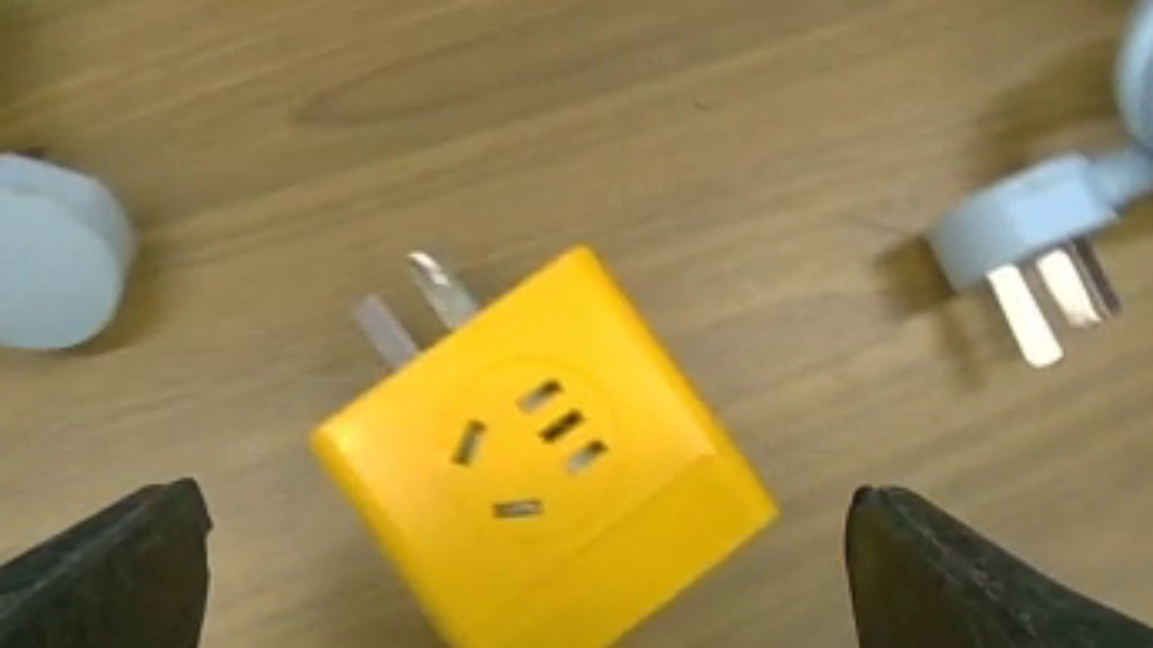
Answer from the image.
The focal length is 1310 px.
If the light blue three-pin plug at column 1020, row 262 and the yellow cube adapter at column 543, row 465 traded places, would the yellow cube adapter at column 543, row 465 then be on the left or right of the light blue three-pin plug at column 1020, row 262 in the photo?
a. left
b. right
b.
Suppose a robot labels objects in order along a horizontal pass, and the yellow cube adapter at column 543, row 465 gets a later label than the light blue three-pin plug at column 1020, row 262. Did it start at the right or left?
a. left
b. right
b.
